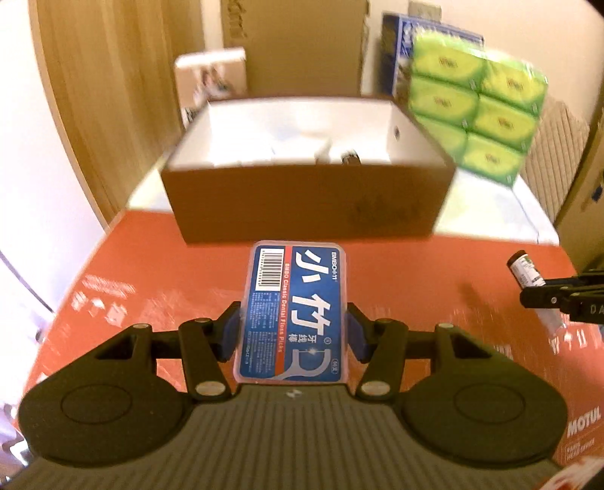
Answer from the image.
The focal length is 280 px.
Checking: how far is the point at 113,52 from my camera right now? No need to be exact. Reply in plain English. -> The point at 113,52 sits 298 millimetres from the camera.
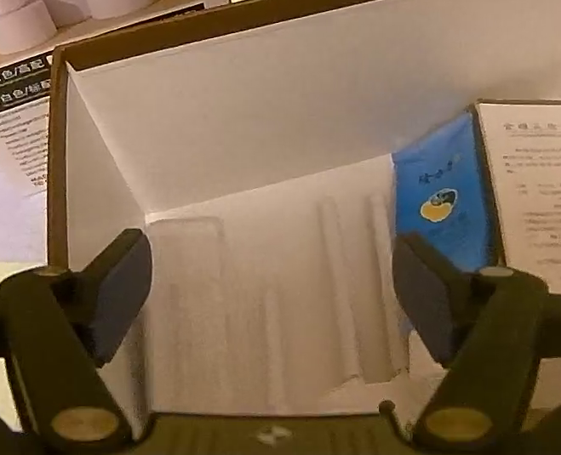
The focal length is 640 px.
Checking: how far is the point at 477,55 from my camera right now? No need to be exact. Reply in plain English. -> The point at 477,55 sits 258 millimetres from the camera.
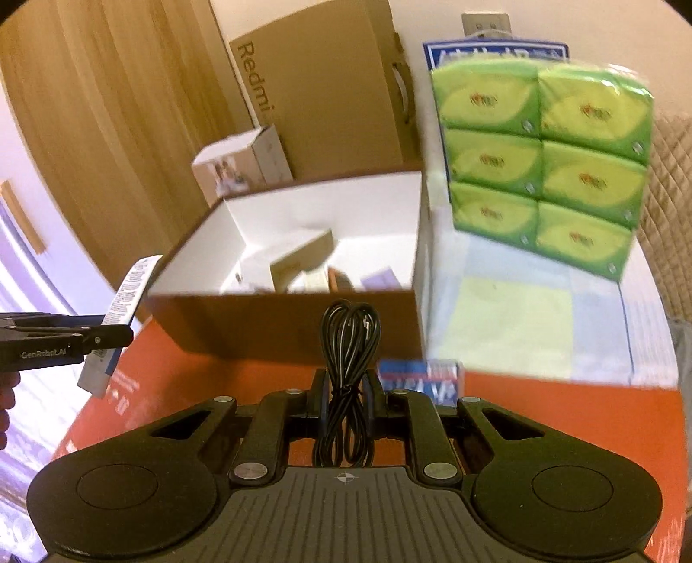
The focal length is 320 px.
Checking: how far is the point at 415,61 from my camera right now? No need to be exact. Reply in plain English. -> The point at 415,61 sits 443 millimetres from the camera.
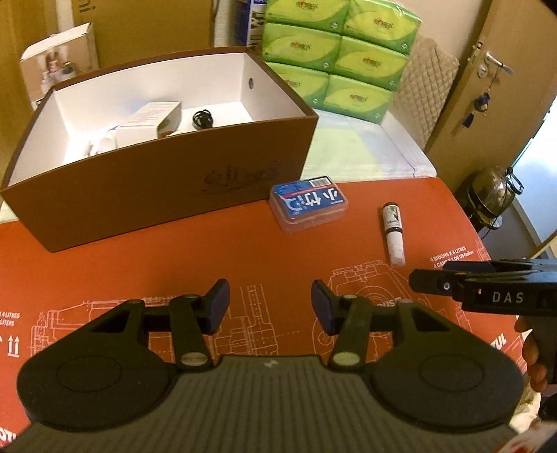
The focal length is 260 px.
Checking: how far is the point at 97,36 from my camera right now? No need to be exact. Reply in plain English. -> The point at 97,36 sits 344 millimetres from the camera.
